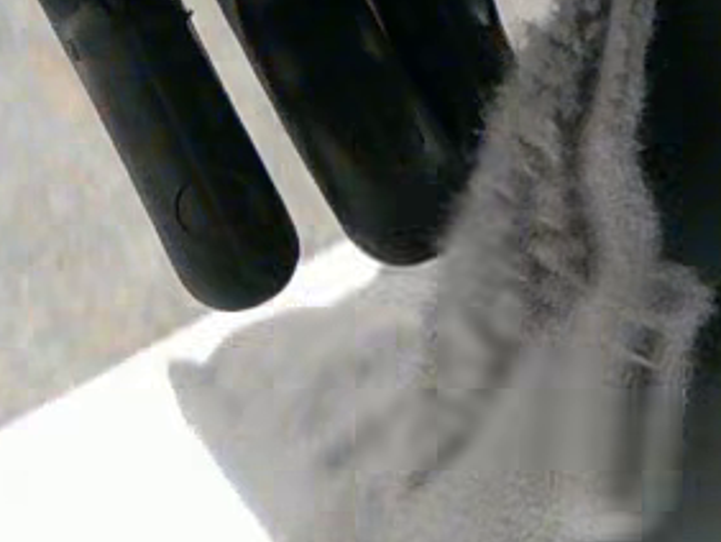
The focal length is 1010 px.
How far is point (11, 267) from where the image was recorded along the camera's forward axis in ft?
1.925

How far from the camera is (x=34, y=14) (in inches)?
22.47

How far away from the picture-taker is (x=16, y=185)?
581 millimetres

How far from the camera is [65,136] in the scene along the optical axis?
0.582 metres

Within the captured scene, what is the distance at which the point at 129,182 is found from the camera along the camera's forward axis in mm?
590

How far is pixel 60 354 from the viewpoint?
1.960ft

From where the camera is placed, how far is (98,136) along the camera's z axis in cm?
58.5
